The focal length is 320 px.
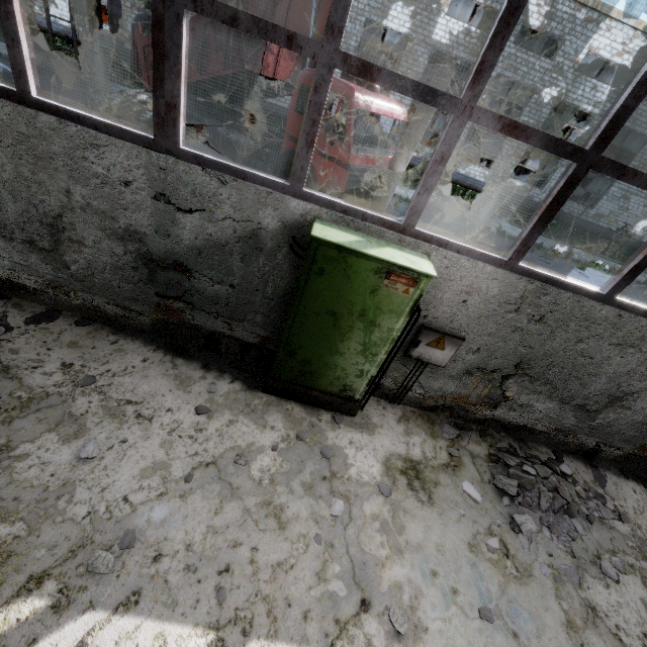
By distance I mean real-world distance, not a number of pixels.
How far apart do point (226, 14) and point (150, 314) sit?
351cm

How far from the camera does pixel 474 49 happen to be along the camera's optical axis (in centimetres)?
2022

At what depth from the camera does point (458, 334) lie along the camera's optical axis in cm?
434

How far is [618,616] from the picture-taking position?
3.74m

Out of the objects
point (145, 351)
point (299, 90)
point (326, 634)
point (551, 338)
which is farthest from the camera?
point (299, 90)

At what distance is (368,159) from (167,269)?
6.24 meters

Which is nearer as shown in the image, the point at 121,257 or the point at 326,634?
the point at 326,634

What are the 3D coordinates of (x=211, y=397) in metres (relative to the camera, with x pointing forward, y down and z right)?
(4.32, 0.99, -1.49)

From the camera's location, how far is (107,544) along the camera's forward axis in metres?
2.88

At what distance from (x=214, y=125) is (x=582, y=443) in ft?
41.6

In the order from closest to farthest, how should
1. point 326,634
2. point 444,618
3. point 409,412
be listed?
point 326,634, point 444,618, point 409,412

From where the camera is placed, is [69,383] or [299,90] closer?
[69,383]

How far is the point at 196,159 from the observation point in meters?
3.35

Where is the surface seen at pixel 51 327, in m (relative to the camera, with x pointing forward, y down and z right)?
(4.41, 0.05, -3.72)

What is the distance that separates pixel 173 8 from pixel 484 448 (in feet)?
21.0

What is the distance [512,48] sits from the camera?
20.0m

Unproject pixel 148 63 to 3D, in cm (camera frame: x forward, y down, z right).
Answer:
(1100, -885, -596)

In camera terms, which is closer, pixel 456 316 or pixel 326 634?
pixel 326 634

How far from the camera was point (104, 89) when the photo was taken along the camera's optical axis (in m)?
14.7

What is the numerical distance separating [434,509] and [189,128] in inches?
518

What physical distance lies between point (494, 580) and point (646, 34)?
30.7m

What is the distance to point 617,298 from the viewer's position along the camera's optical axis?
12.8 feet

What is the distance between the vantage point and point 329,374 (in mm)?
4340
